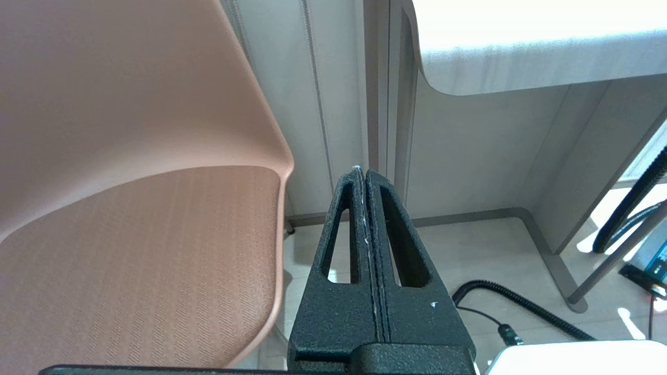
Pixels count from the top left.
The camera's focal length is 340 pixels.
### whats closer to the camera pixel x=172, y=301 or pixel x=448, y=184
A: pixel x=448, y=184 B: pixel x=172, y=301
B: pixel x=172, y=301

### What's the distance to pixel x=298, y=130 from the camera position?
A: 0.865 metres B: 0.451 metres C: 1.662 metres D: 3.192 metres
A: 0.865 metres

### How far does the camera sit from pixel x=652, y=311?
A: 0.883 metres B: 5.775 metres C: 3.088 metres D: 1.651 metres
A: 0.883 metres

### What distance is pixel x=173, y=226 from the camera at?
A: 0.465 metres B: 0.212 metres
A: 0.465 metres

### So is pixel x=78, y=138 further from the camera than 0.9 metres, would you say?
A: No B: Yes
A: No

